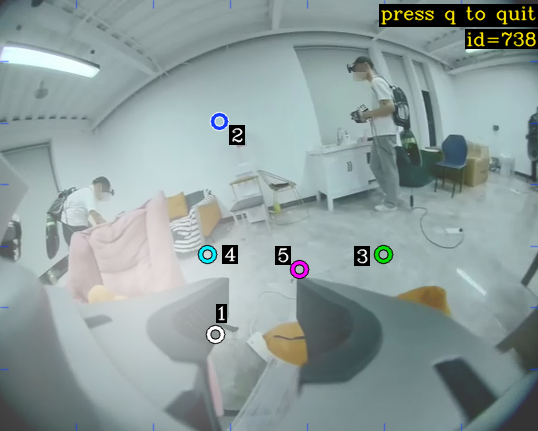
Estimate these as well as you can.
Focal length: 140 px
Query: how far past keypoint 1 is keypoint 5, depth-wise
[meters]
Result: 1.04 metres
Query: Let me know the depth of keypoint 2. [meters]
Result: 1.68 metres
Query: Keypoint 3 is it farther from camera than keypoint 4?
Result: no
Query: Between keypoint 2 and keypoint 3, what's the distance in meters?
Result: 2.39 metres
